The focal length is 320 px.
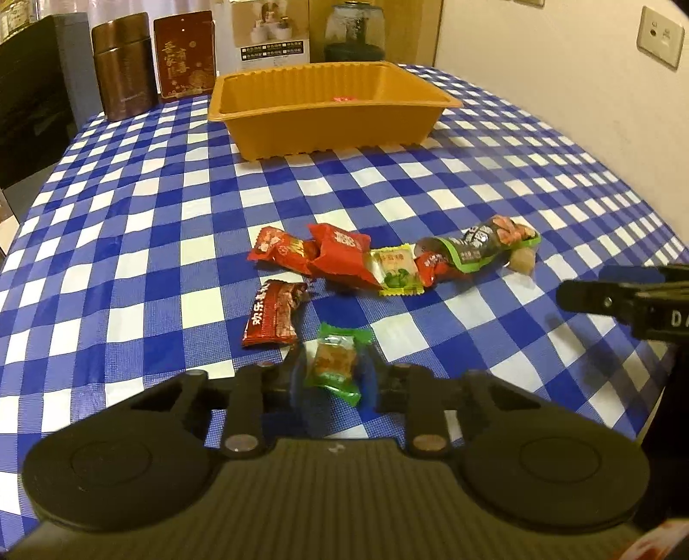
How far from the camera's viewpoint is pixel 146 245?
0.747ft

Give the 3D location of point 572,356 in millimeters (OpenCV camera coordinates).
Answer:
(162, 58, 171)

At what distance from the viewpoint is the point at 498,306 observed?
0.660 feet

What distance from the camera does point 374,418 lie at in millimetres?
150

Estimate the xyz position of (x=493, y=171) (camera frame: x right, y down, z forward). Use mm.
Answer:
(186, -119, 335)

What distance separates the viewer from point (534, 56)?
0.451 m

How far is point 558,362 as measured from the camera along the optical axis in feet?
0.554

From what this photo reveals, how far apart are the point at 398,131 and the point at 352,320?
247mm

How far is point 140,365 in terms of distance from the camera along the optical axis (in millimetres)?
159

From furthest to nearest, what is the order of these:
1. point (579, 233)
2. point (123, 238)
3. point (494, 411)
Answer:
1. point (579, 233)
2. point (123, 238)
3. point (494, 411)

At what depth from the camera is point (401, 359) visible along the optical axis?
0.578 feet

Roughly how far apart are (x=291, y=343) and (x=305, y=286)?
40 millimetres

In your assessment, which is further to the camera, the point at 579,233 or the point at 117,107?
the point at 117,107

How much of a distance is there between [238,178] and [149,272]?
5.36 inches

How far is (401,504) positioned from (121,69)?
637 mm

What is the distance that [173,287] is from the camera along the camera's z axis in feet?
0.662

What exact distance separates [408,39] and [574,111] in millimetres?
455

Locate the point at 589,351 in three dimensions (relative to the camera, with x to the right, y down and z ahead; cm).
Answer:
(18.3, 5.7, 17.3)

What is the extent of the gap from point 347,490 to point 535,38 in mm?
754

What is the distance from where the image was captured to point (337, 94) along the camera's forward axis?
44.5 cm

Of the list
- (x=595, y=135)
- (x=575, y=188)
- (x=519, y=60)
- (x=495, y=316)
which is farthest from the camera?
(x=519, y=60)

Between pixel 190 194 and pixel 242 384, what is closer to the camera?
pixel 242 384

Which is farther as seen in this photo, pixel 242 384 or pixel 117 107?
pixel 117 107
